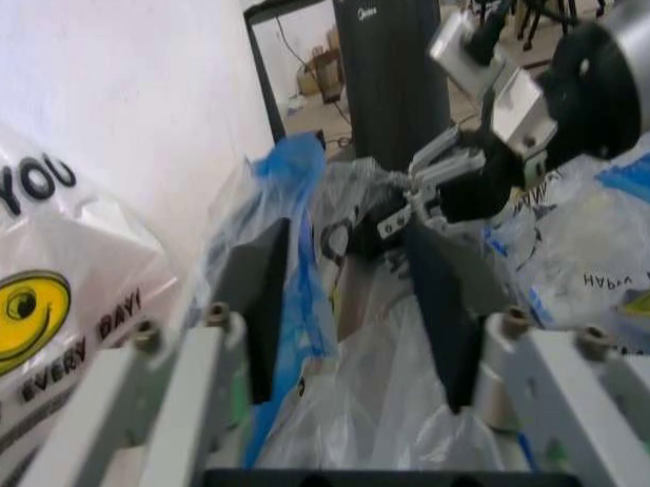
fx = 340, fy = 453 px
| measured depth of the spot at pixel column 387, row 129 (inches) | 28.6 |
| range the spot at pixel column 25, row 91 to the spot at pixel column 373, row 42 (inches) | 22.1 |
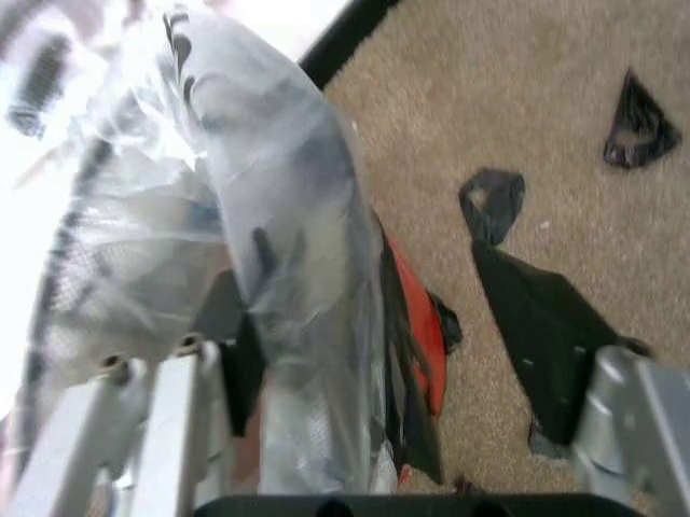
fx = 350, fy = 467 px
| measured depth of the spot at pixel column 626, row 122 (inches) | 12.5 |
| range the spot at pixel column 459, row 110 to the spot at pixel column 488, row 359 (inches) | 8.3 |
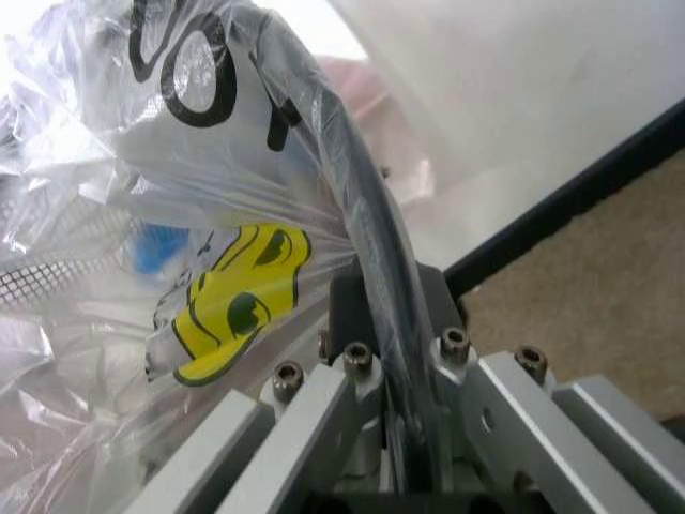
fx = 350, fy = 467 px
| measured depth of the spot at pixel column 643, row 227 (inches) | 16.8 |
| range the spot at pixel column 585, row 184 to the spot at pixel column 643, row 227 (inches) | 2.9 |
